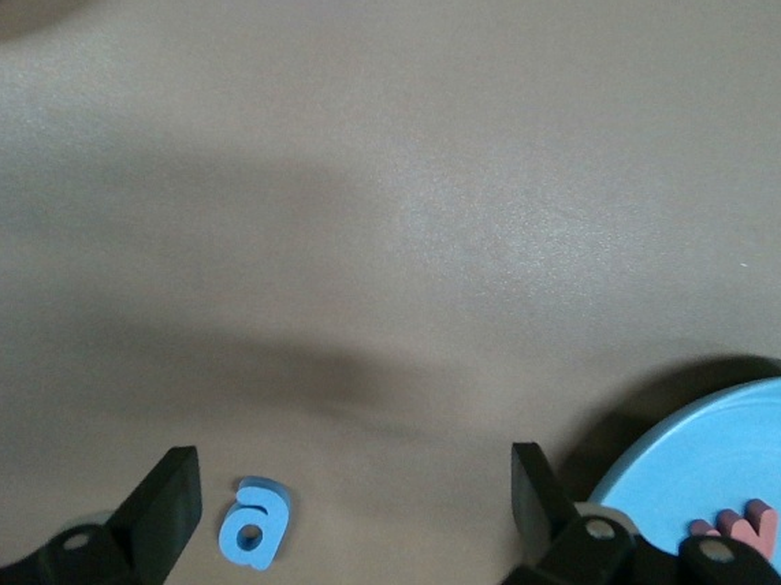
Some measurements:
| distance from fingertips to the blue plate located at x=748, y=442 | 17.7 cm |
